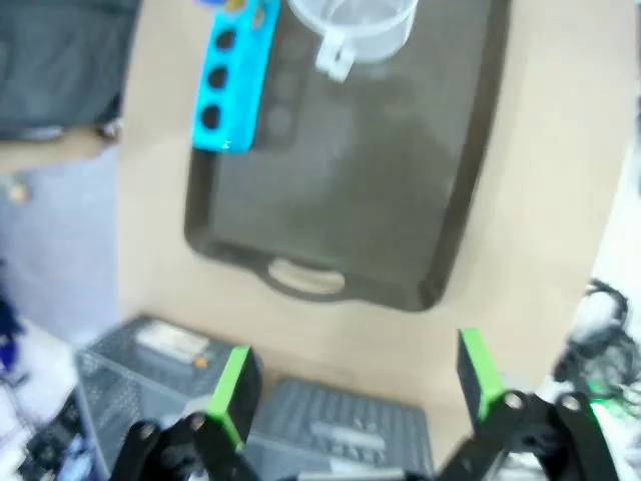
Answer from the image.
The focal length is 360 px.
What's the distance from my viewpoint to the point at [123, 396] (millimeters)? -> 468mm
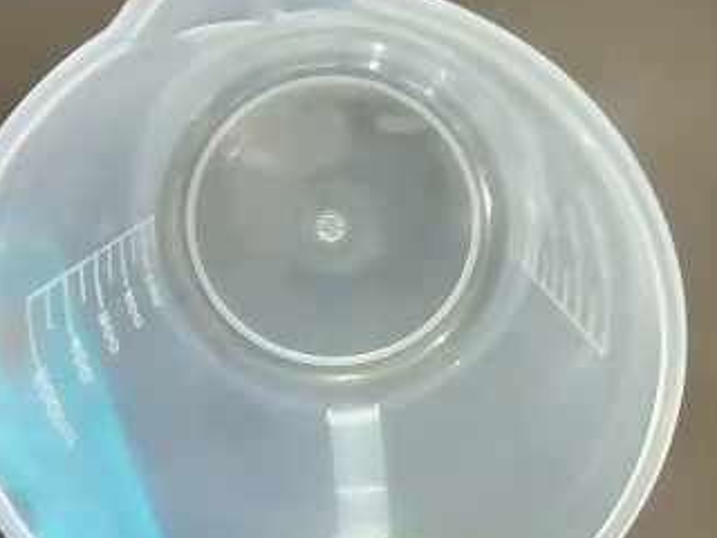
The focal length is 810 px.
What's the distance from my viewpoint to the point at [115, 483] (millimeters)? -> 127mm
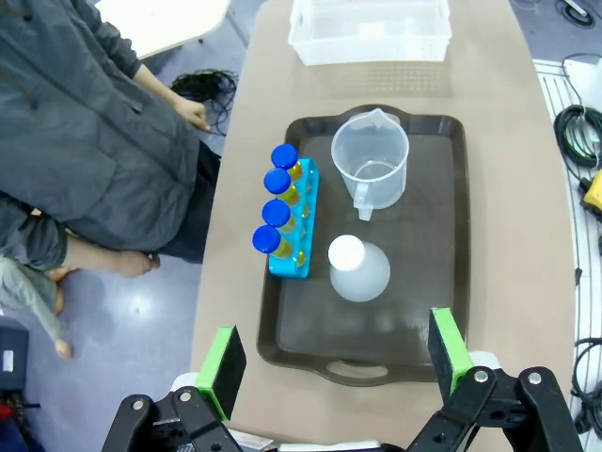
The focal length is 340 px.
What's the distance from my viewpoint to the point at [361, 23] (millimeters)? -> 613mm
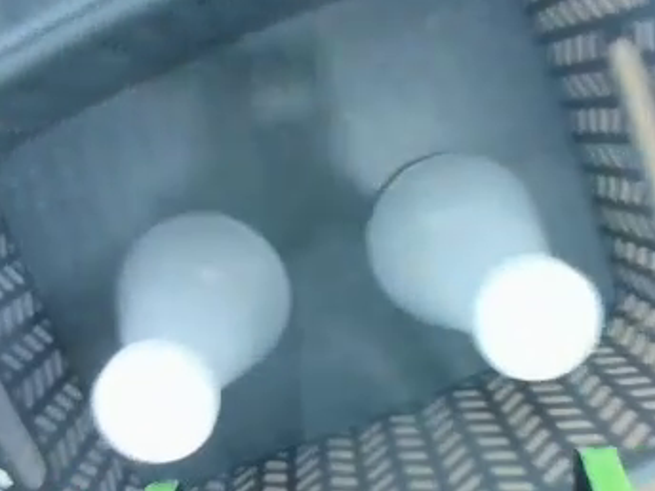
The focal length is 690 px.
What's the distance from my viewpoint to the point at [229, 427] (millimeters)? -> 356mm
